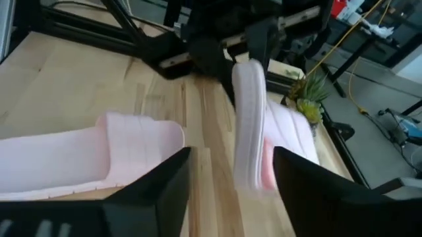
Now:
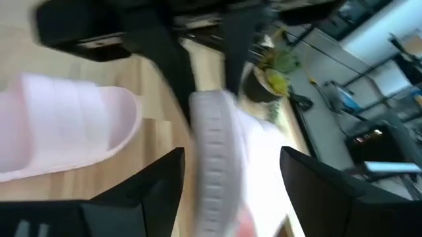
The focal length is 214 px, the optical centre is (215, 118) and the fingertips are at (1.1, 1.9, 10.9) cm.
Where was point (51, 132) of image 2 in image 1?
[123, 152]
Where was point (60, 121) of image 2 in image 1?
[129, 145]
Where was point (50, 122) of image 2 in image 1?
[122, 145]
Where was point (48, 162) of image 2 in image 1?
[120, 175]
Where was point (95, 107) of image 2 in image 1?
[152, 136]
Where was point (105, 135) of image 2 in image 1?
[159, 157]
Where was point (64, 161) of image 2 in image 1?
[130, 175]
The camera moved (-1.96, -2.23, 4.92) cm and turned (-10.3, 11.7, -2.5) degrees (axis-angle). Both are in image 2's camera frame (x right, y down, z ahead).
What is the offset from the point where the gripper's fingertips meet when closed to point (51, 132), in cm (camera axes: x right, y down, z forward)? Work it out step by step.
Same point in image 1: (123, 152)
Lens distortion: small
Corrected for the turn = (123, 152) rotated by (10.3, -11.7, 2.5) degrees = (66, 109)
Disparity in y = 109 − 132 = -23 px
Pixels from centre = 109 − 118 = -9 px
Depth = (focal length × move down − pixels from centre × move ahead) ÷ disparity = (214 × (-2.23) − (-9) × 4.92) ÷ (-23) = (-477.22 − (-44.28)) ÷ (-23) = -432.94 ÷ (-23) = 18.8 cm
Right of the camera ≈ -14.6 cm
Down from the camera ≈ 1.2 cm
Offset = (right, down, depth) − fingertips = (-14.6, 1.2, 18.8) − (1.1, 1.9, 10.9) = (-15.7, -0.7, 7.9) cm
Between the fingers? no
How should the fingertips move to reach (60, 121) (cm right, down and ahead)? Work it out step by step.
Same point in image 1: (129, 145)
Lens distortion: small
Corrected for the turn = (129, 145) rotated by (10.3, -11.7, 2.5) degrees = (73, 102)
Disparity in y = 102 − 121 = -19 px
Pixels from centre = 102 − 118 = -16 px
Depth = (focal length × move down − pixels from centre × move ahead) ÷ disparity = (214 × (-2.23) − (-16) × 4.92) ÷ (-19) = (-477.22 − (-78.72)) ÷ (-19) = -398.5 ÷ (-19) = 21.0 cm
Right of the camera ≈ -15.4 cm
Down from the camera ≈ 0.3 cm
Offset = (right, down, depth) − fingertips = (-15.4, 0.3, 21.0) − (1.1, 1.9, 10.9) = (-16.5, -1.6, 10.1) cm
Between the fingers? no
